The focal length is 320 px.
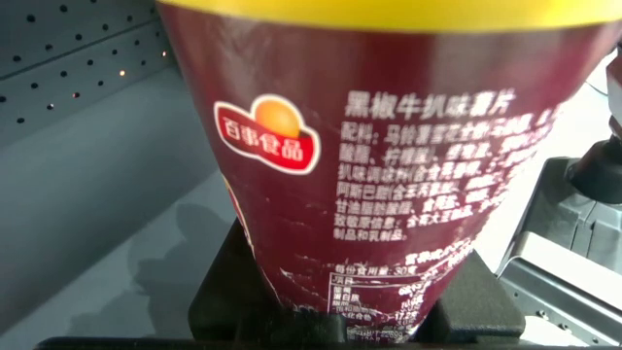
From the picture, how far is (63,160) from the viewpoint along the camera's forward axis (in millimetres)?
253

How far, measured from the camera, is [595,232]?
16.45 inches

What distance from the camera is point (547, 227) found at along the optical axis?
16.92 inches

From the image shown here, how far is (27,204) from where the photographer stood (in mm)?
226

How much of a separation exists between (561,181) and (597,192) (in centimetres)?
5.0

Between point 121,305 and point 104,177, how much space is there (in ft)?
0.349

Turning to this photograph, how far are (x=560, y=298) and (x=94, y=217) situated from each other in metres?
0.500

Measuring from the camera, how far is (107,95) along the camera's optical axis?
307 mm

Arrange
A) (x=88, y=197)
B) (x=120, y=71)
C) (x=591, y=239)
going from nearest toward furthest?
(x=88, y=197)
(x=120, y=71)
(x=591, y=239)

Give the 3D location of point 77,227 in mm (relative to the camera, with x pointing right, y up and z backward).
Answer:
(-167, -35, -225)

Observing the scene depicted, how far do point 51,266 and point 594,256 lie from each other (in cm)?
56.5

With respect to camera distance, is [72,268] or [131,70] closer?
[72,268]

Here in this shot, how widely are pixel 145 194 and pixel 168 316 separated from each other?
0.323 feet

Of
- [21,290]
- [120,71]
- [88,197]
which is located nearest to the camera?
[21,290]

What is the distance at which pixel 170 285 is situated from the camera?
0.216 m

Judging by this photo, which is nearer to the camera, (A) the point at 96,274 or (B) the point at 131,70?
(A) the point at 96,274

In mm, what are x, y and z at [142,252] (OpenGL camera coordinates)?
(-120, -52, -225)

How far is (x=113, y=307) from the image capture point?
201 mm

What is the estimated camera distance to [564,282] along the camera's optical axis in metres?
0.379

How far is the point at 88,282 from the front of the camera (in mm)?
206

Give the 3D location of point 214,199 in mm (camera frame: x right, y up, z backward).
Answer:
(-80, -17, -263)

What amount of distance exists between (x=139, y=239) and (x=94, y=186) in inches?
2.40
